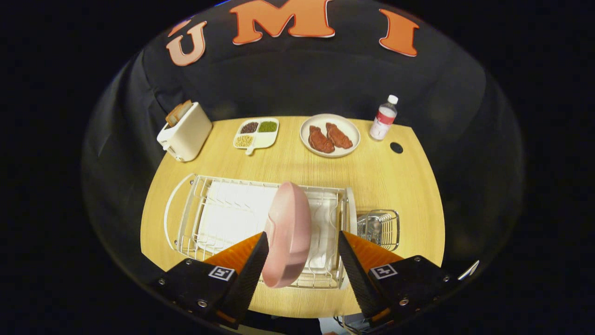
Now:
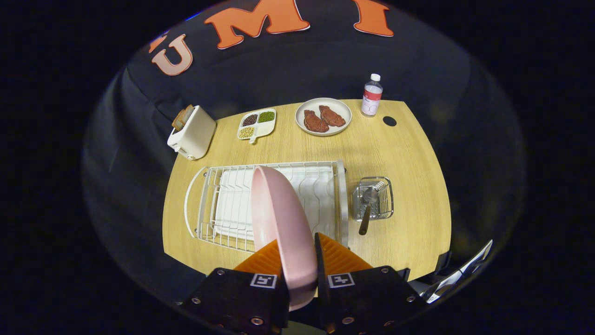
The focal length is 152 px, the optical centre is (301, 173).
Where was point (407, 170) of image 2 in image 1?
[409, 200]
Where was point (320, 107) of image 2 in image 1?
[328, 124]
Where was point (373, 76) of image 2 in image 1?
[390, 98]
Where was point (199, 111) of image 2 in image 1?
[197, 109]
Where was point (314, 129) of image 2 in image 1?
[319, 148]
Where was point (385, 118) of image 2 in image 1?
[392, 144]
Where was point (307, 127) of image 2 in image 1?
[311, 145]
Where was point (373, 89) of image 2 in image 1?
[388, 112]
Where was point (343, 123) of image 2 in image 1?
[350, 145]
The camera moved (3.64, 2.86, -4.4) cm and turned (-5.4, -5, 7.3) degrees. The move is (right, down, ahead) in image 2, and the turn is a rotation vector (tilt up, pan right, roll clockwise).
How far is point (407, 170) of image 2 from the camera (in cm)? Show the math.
Same point in image 1: (409, 200)
Lens distortion: too large to triangulate
Depth by eye ≈ 38.1 cm
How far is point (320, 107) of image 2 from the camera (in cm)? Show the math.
Same point in image 1: (328, 124)
Lens distortion: too large to triangulate
Depth by eye ≈ 52.3 cm
